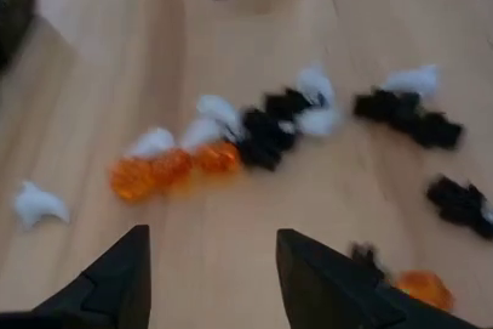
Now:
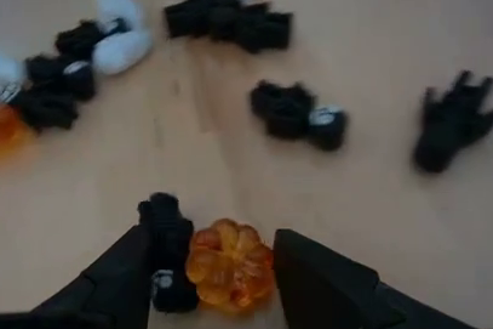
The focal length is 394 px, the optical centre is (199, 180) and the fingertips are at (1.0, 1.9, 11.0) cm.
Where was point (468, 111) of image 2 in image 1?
out of view
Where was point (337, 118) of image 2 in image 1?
out of view
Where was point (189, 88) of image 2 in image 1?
[372, 162]
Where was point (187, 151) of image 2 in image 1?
[372, 212]
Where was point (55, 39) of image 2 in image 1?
[264, 98]
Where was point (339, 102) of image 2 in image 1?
out of view
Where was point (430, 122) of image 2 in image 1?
out of view
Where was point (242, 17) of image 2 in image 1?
[422, 119]
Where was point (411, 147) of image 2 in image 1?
out of view
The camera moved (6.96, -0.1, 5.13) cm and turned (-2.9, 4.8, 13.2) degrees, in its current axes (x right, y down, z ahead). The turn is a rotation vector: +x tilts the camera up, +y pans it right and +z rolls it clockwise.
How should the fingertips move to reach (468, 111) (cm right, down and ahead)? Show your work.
Same point in image 1: out of view, so can't triangulate
Estimated depth ~ 11.1 cm
Right of the camera = (x - centre x) * depth / focal length = (468 - 199) * 11.1 / 394 = 7.6 cm
Down from the camera = (y - centre y) * depth / focal length = (111 - 180) * 11.1 / 394 = -1.9 cm
Offset = (right, down, depth) - fingertips = (7.6, -1.9, 11.1) - (1.0, 1.9, 11.0) = (6.6, -3.8, 0.1) cm
Would the fingertips close on that exact spot? no
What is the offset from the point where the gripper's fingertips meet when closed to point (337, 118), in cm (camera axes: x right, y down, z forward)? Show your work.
Same point in image 1: out of view, so can't triangulate
Estimated depth ~ 11.7 cm
Right of the camera = (x - centre x) * depth / focal length = (337 - 199) * 11.7 / 394 = 4.1 cm
Down from the camera = (y - centre y) * depth / focal length = (118 - 180) * 11.7 / 394 = -1.8 cm
Offset = (right, down, depth) - fingertips = (4.1, -1.8, 11.7) - (1.0, 1.9, 11.0) = (3.1, -3.7, 0.7) cm
Would the fingertips close on that exact spot? no
